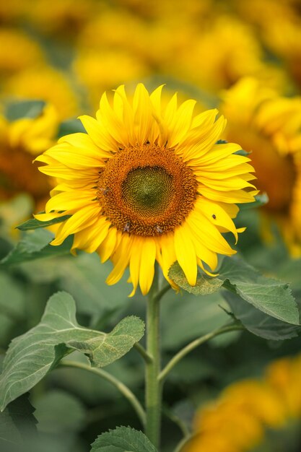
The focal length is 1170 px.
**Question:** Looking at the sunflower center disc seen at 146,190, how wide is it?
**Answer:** Around 3.4 inches.

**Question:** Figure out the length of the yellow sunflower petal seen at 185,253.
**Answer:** Around 2.0 inches.

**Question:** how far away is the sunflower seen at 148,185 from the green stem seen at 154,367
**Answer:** Around 6.4 inches.

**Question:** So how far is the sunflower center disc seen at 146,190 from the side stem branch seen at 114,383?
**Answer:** Around 7.1 inches.

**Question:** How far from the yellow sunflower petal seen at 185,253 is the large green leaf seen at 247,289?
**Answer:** Around 2.4 inches.

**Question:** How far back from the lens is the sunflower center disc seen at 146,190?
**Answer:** Around 40.8 inches.

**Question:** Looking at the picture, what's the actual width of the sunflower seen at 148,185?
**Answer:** Around 7.3 inches.

